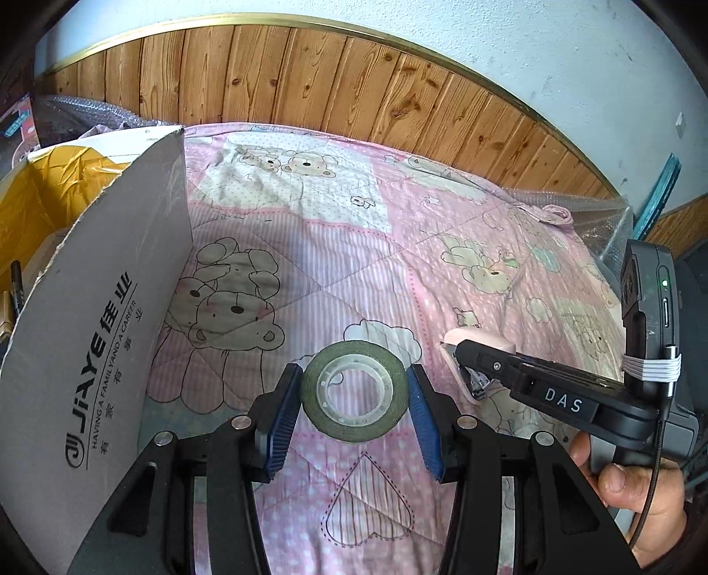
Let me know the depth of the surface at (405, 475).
Around 16.0 cm.

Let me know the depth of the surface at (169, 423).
Around 13.6 cm.

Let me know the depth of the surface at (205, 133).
Around 35.1 cm.

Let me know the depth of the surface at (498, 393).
Around 22.0 cm.

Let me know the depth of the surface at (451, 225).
Around 37.2 cm.

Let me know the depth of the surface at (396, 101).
Around 37.8 cm.

